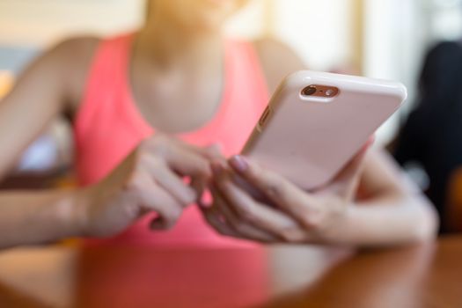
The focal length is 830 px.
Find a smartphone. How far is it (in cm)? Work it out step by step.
Location: (319, 123)
Endpoints: (251, 158), (399, 83)
Span in pixels = √((399 - 251)² + (158 - 83)²) = 166 px
True span ≈ 9.8 cm
Distance from the camera = focal length · true span / span in pixels = 830 · 9.8 / 166 = 49.0 cm
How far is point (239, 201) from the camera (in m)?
0.533
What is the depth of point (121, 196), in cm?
54.3
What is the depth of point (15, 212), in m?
0.588
